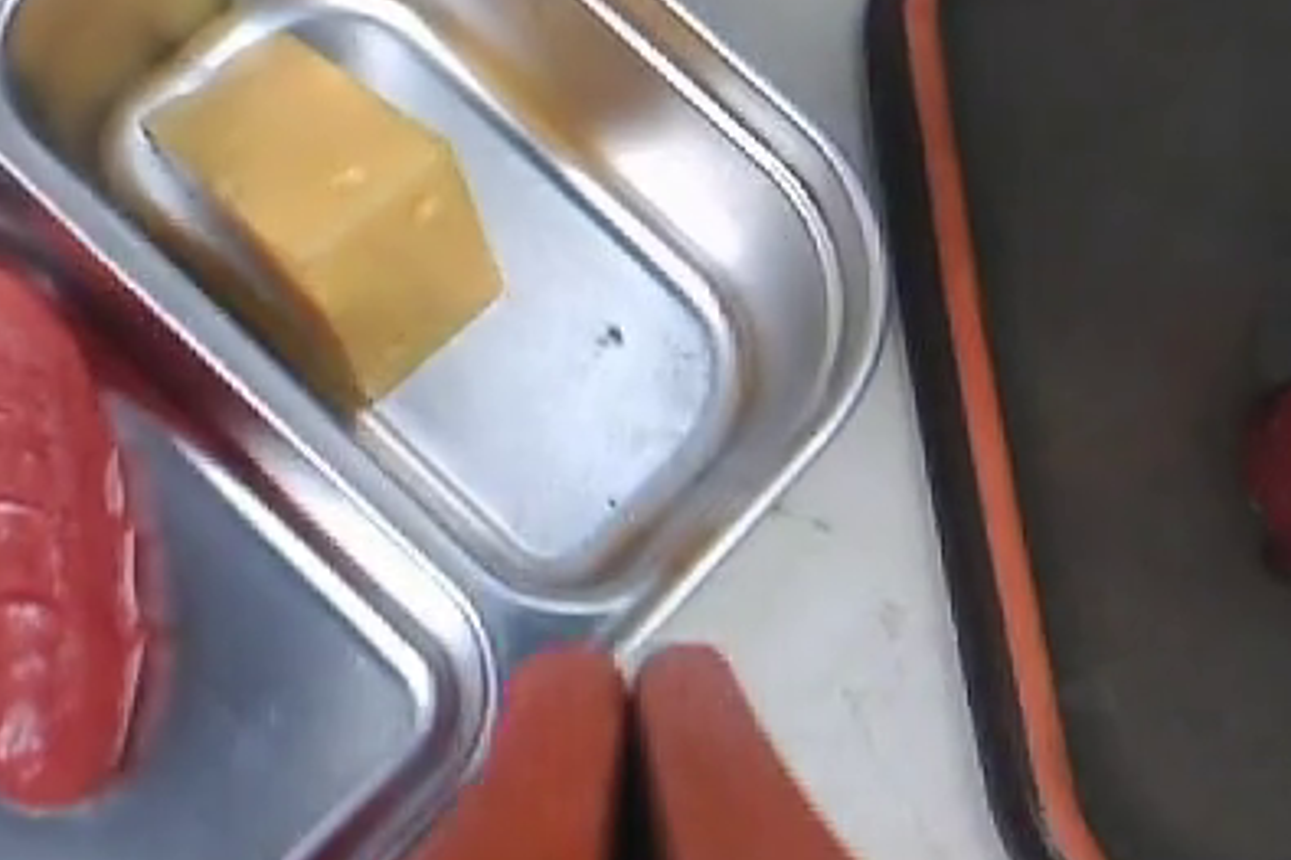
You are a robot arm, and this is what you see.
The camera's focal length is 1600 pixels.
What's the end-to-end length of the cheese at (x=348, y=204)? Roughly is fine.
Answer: approx. 7 cm
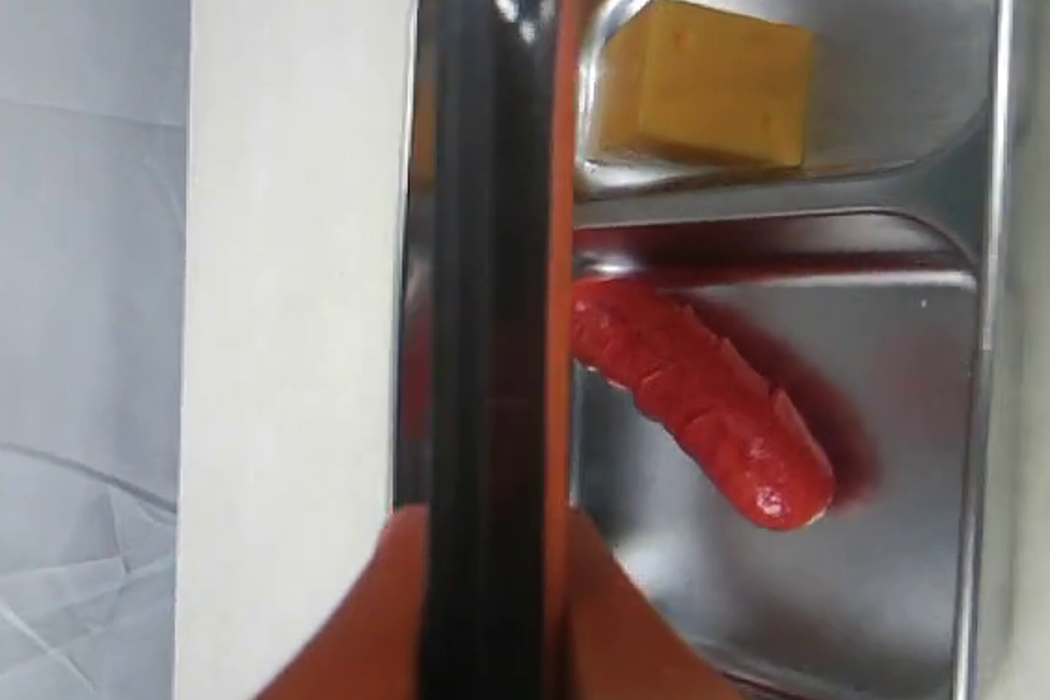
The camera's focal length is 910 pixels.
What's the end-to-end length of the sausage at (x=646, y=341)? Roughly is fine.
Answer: approx. 9 cm
